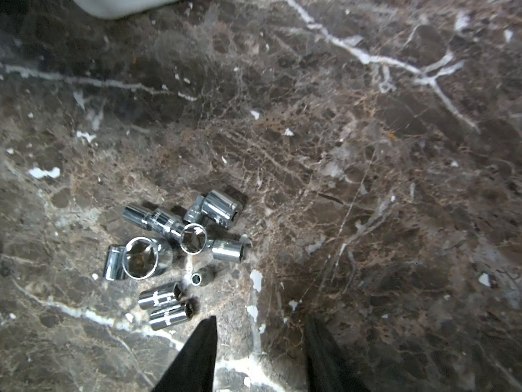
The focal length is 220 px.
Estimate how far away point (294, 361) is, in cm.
13.7
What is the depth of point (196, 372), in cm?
6.6
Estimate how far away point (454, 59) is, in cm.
15.5
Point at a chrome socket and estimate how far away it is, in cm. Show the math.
Pixel: (163, 296)
Opposite edges: (138, 302), (182, 291)
Span in pixels = √((182 − 138)² + (302 − 291)²) = 45 px
Physical span ≈ 2.9 cm
Depth = focal length × physical span / span in pixels = 220 × 2.9 / 45 = 14.2 cm
